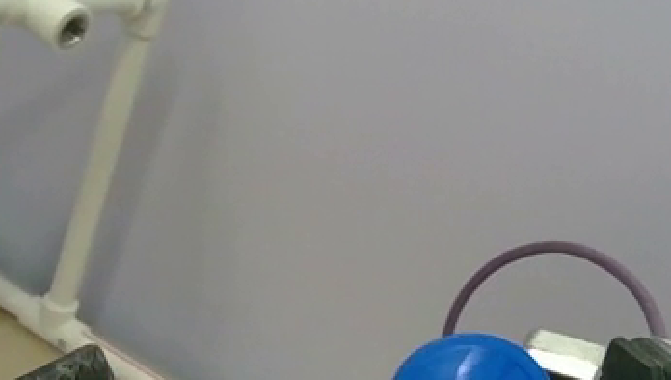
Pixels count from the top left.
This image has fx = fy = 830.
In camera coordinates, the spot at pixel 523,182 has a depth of 731 millimetres.
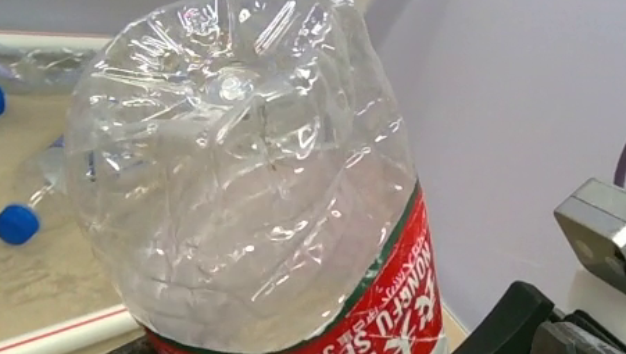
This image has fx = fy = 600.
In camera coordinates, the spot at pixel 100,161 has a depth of 112 millimetres.
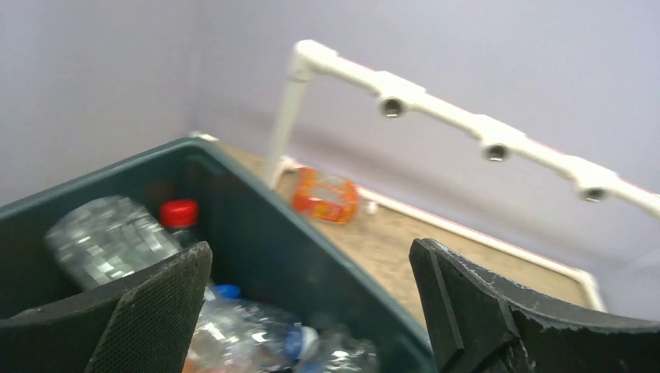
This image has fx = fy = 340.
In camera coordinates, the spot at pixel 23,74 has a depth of 331 millimetres.
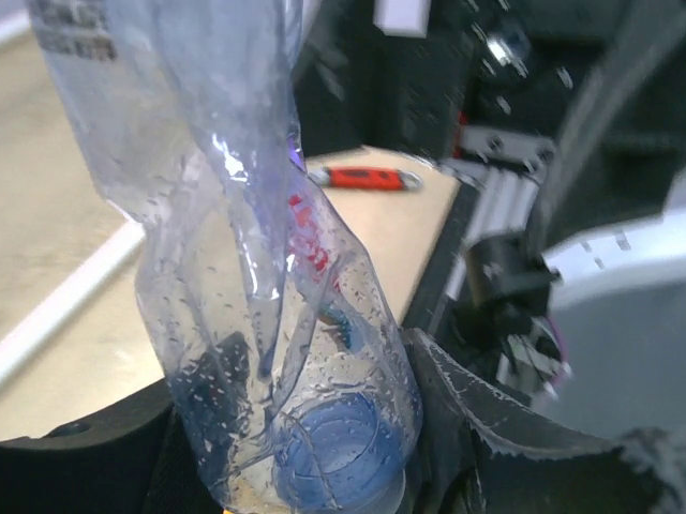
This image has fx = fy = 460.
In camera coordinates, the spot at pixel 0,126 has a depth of 580 millimetres.
